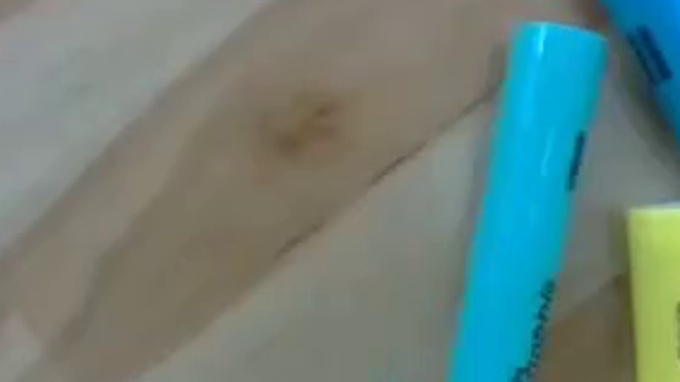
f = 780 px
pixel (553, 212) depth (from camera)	5.6 inches
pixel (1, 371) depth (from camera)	6.4 inches
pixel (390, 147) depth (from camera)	6.2 inches
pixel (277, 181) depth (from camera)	6.3 inches
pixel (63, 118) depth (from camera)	6.3 inches
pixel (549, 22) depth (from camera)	5.6 inches
